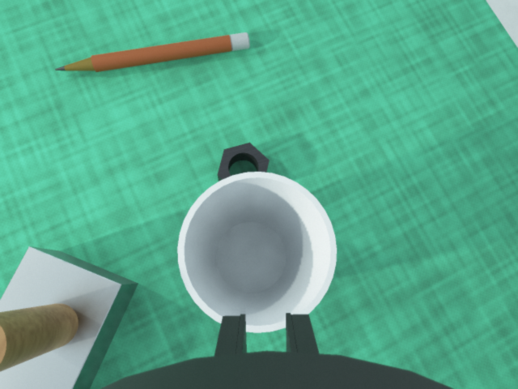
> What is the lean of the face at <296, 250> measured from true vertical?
9 deg
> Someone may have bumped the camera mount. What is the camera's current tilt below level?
77 deg
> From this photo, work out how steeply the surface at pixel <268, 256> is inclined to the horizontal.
0 deg
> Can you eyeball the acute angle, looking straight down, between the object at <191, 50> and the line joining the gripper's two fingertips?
11 deg
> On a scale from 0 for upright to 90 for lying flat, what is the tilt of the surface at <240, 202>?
9 deg
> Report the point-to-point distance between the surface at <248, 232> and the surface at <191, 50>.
14.1 cm
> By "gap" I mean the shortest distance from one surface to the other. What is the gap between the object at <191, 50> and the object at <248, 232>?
12.6 cm
